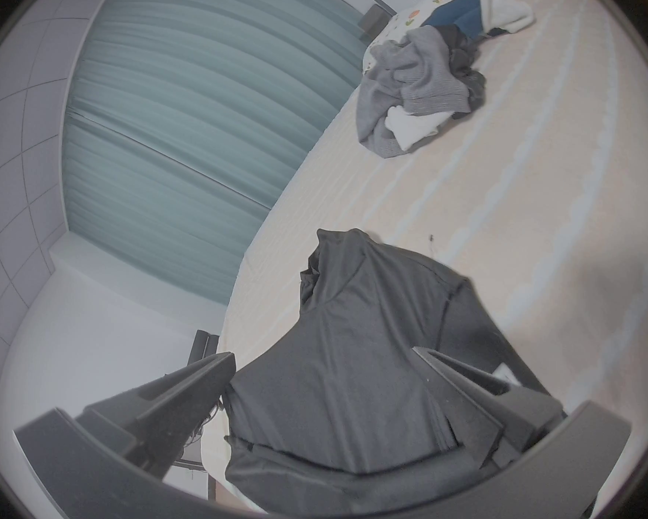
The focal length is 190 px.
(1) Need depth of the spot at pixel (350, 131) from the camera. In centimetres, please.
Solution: 58.6
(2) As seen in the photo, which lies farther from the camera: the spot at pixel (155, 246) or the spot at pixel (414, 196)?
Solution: spot at pixel (155, 246)
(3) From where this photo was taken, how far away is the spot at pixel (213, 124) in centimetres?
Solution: 109.6
